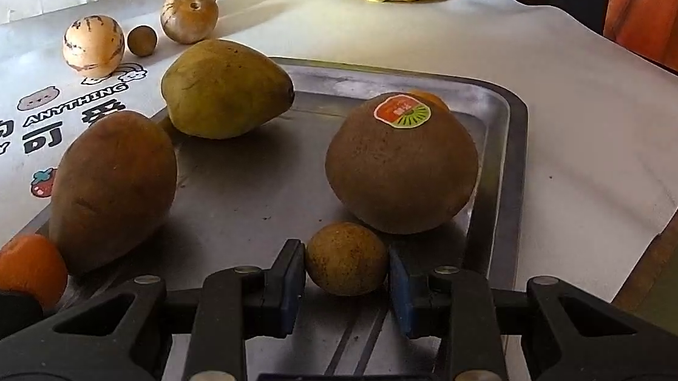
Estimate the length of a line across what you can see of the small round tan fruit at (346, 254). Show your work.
Physical size: about 2.4 cm
Opposite edges: (346, 222), (346, 295)
Size in pixels = 295 - 222 = 73 px
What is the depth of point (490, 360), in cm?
6.1
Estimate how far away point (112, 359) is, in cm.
5.6
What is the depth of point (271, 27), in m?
0.39
